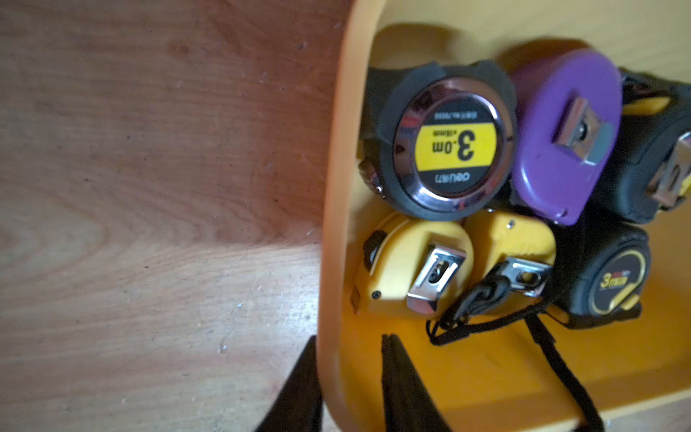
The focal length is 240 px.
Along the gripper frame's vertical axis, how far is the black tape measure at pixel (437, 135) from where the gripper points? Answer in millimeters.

Up: 70 mm

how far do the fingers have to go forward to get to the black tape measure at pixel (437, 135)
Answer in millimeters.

About 34 mm

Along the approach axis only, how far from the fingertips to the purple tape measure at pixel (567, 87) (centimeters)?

About 5.6 cm

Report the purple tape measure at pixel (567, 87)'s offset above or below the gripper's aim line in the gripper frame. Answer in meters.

Up: 0.085 m

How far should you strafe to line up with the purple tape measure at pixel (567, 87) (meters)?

Right: 0.098 m

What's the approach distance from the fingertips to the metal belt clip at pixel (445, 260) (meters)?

About 0.034 m

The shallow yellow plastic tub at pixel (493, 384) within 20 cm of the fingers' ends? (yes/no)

Yes

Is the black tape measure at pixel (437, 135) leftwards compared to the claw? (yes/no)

No

